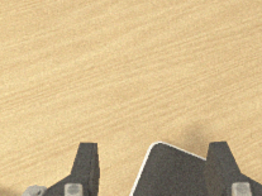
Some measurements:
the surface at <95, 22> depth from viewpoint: 29.5 cm.
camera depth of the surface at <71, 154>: 24.5 cm.
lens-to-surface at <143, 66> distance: 28.1 cm.
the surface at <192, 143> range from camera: 25.6 cm.
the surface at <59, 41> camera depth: 28.4 cm.
